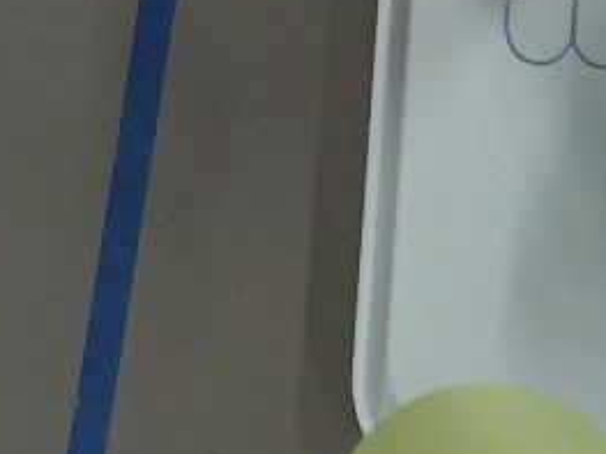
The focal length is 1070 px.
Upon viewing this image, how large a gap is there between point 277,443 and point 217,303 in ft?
0.137

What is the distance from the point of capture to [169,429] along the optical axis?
0.292 m

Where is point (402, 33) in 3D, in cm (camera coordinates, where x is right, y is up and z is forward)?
(2.8, 5.4, 29.8)

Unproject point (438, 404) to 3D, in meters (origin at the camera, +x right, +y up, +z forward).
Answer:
(0.024, -0.032, 0.197)

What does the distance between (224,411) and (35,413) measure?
0.050 meters

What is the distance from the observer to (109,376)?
0.289m

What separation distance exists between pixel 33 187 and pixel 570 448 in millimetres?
165

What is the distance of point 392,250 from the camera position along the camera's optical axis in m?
0.299

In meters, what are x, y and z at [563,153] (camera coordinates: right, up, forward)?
(0.074, 0.021, 0.308)

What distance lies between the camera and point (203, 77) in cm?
29.2

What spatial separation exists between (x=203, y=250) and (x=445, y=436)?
4.84 inches

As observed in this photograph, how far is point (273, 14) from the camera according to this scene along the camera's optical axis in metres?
0.295

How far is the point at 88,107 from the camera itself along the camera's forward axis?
0.942 feet

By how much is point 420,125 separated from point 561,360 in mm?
78

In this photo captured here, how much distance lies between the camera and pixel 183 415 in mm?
293

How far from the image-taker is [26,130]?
28.4 centimetres

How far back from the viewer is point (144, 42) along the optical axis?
0.948 feet

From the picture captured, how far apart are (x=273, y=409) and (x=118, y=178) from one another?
0.076 m
